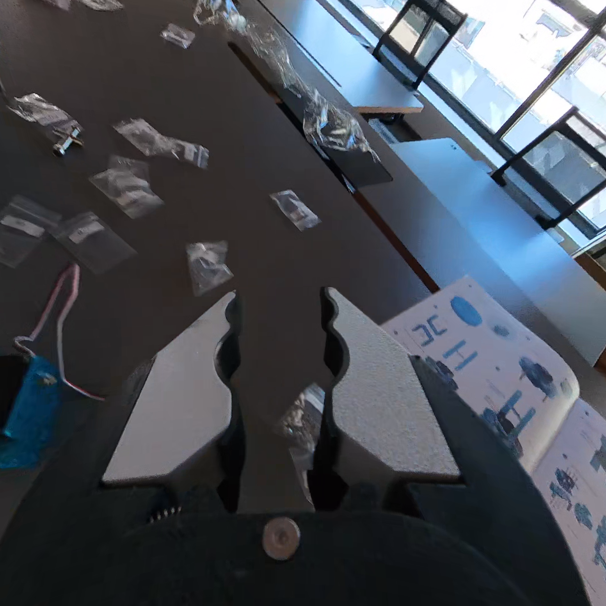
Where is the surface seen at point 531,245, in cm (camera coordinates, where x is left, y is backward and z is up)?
(-104.3, -152.0, 25.7)

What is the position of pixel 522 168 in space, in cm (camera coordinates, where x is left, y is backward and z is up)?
(-127.7, -196.4, 77.6)

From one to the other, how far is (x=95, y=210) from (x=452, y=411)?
1.118 ft

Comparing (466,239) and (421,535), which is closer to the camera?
(421,535)

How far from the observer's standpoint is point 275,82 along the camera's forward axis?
0.56m

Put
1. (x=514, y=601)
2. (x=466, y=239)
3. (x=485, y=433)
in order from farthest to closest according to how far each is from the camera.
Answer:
(x=466, y=239)
(x=485, y=433)
(x=514, y=601)

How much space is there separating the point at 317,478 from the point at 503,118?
3689mm

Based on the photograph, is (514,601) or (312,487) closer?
(514,601)

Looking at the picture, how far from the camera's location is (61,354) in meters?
0.22

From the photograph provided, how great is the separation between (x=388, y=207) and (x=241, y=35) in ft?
1.46

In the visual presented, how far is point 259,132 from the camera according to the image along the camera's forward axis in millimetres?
466

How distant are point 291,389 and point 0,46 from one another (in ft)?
1.68

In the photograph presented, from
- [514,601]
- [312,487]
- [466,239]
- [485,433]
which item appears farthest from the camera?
[466,239]

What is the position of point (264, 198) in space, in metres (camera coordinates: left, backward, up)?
(0.049, -0.396, 0.128)

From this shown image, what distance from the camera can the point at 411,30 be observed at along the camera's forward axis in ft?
7.35

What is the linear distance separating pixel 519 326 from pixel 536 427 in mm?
143

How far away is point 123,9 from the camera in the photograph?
0.50 meters

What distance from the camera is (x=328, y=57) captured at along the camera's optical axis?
69.96 inches

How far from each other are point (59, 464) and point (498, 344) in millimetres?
449

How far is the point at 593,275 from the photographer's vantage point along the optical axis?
227.6 centimetres

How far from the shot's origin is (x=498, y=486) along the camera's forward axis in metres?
0.06

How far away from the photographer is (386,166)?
0.55 metres
